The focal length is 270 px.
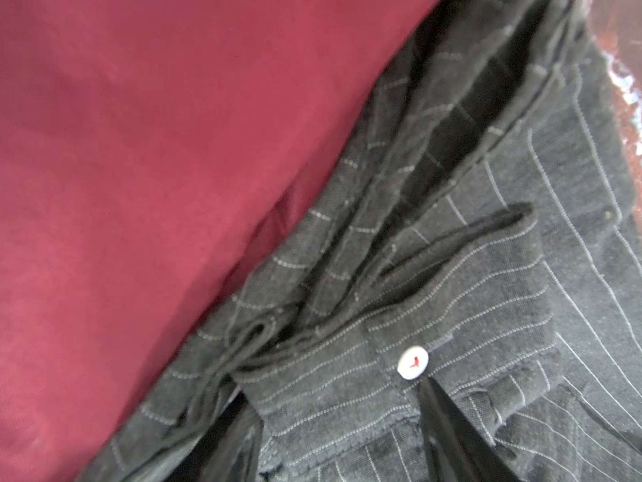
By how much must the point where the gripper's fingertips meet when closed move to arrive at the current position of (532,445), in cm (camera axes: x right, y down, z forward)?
(8.7, 3.4, 1.9)

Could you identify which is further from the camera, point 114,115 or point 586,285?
point 586,285

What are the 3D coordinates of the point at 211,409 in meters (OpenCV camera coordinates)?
(-0.029, 0.043, 0.076)

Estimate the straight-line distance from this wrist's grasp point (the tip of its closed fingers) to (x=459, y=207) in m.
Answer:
0.071

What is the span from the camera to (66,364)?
60 mm

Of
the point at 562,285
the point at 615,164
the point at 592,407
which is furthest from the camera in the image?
the point at 592,407

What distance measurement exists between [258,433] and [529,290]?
9.5 cm

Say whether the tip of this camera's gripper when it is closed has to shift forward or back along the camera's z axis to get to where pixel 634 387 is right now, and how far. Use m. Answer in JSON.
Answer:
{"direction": "forward", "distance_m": 0.037}

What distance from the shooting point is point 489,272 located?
81mm

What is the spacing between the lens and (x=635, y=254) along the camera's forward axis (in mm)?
91

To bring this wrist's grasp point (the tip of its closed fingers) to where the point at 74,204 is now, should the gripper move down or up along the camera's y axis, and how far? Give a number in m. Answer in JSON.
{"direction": "up", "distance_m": 0.056}

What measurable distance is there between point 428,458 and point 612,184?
9.7 centimetres

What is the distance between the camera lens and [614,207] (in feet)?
0.256

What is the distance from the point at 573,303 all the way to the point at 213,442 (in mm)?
131

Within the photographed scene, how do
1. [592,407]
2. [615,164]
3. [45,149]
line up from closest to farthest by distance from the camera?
1. [45,149]
2. [615,164]
3. [592,407]

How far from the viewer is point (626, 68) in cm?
8.4

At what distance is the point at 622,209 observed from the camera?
78 millimetres

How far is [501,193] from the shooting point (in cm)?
7.5

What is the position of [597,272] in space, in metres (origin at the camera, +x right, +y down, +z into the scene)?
(0.102, 0.011, 0.091)

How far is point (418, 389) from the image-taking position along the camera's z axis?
0.288 ft

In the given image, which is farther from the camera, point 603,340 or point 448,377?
point 603,340

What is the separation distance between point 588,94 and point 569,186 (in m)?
0.024

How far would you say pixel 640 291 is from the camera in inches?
3.89

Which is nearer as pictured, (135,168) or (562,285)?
(135,168)

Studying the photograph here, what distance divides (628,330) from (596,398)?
0.170 feet

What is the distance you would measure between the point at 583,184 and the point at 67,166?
12.4cm

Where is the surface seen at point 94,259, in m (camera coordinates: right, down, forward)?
(-0.042, 0.003, 0.053)
